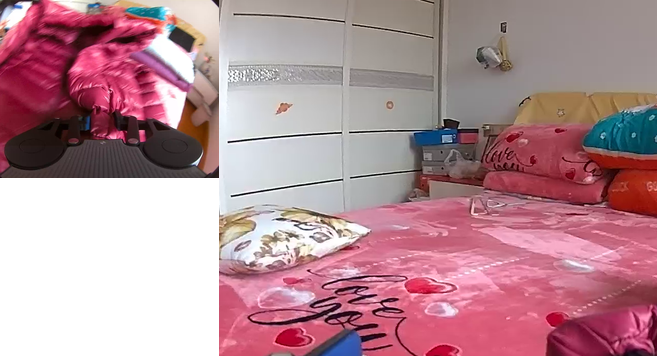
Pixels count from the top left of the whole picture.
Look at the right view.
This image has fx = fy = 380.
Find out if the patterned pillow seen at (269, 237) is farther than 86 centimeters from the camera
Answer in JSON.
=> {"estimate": false}
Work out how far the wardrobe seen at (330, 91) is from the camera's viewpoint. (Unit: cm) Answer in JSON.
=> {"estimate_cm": 237.6}
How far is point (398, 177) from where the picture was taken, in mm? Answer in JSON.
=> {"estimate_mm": 2741}
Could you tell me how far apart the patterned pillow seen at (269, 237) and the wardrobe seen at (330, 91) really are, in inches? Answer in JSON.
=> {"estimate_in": 73.4}
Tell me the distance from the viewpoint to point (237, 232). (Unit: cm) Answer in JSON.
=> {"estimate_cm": 69.3}
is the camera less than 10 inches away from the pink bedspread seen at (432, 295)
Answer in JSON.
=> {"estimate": false}
